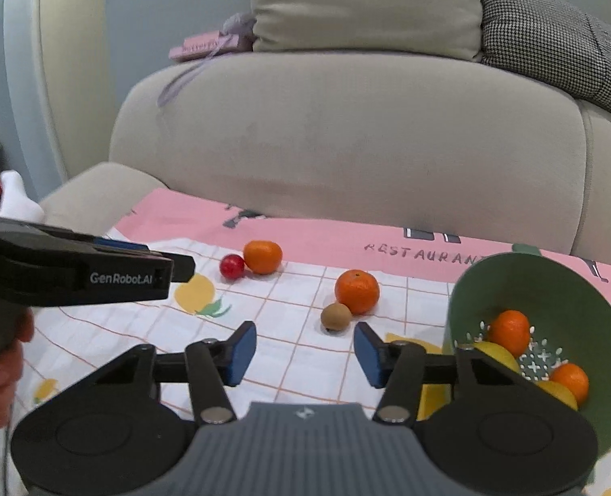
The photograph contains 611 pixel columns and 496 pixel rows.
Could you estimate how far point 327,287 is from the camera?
32.9cm

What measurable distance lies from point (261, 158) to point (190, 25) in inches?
18.39

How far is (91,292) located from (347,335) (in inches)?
8.81

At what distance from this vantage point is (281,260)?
371 mm

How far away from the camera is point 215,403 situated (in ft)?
0.197

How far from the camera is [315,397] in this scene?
221 millimetres

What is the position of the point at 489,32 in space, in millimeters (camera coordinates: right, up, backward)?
(319, 379, -352)

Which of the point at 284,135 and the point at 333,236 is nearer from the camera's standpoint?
the point at 333,236

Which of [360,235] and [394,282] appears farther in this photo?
[360,235]

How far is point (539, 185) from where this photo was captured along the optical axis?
0.350 meters

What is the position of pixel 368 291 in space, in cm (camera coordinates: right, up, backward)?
(5.9, -4.1, -27.7)

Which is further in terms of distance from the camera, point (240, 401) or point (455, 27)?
point (455, 27)

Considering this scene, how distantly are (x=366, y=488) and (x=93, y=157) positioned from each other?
1.878 meters

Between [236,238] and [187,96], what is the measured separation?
318mm

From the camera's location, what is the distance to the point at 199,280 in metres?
0.341

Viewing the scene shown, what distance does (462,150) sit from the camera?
1.243ft

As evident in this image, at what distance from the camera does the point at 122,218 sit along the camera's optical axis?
462 mm

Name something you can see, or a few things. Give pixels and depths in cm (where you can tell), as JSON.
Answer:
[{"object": "tilted green plastic colander", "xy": [512, 283], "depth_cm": 23.6}, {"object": "yellow fruit", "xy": [497, 353]}]
